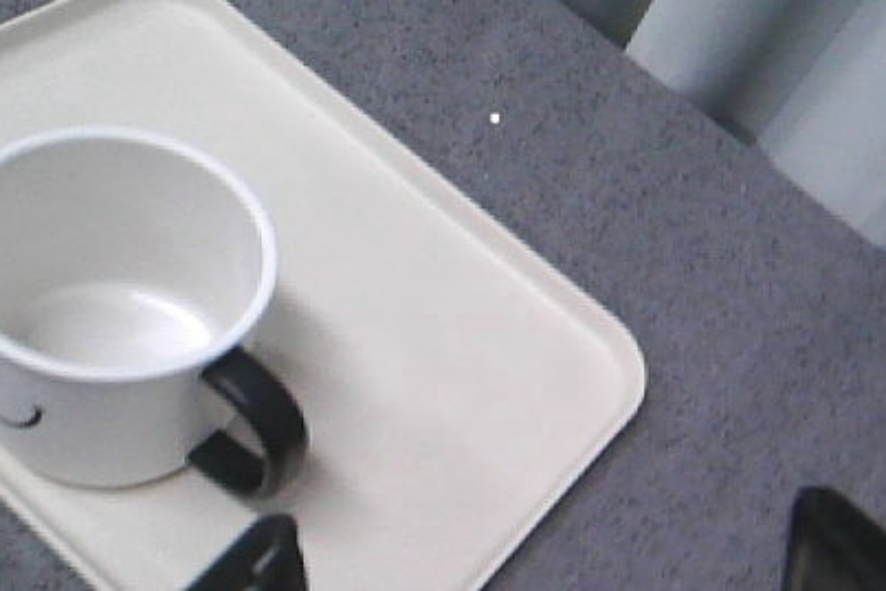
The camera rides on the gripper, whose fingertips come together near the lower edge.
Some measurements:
Along the gripper's pointing direction, the handle located at (238,378) lies ahead of the fingertips by 19 centimeters.
The remaining forward travel before the fingers are even with the mug located at (111,260) is 27 centimeters.
To grasp the mug located at (111,260), the jaws have to slide left.
To line the gripper up with the handle located at (238,378), it needs to move 9 centimeters to the left.
